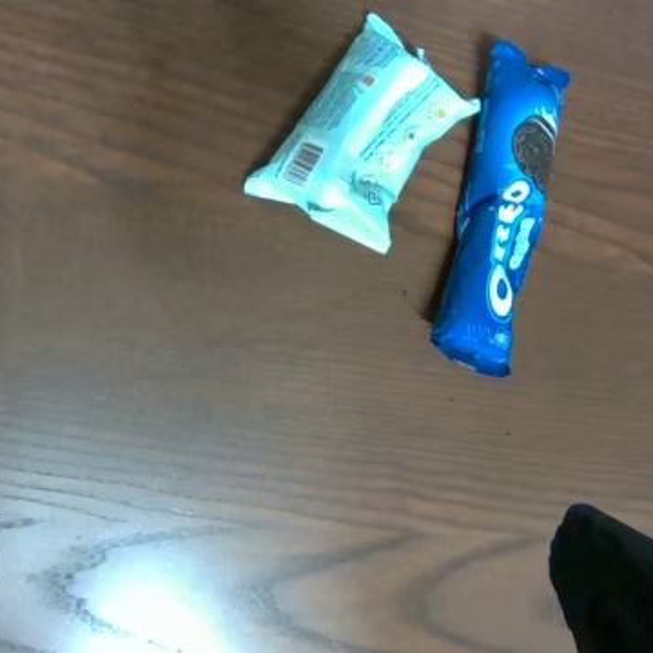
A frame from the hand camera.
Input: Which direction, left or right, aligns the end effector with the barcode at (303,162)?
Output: right
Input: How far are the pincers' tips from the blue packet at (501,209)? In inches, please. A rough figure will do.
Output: 11 inches
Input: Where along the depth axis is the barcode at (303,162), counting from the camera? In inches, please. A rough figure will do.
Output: 12 inches
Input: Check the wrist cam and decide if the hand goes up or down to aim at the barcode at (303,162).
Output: up
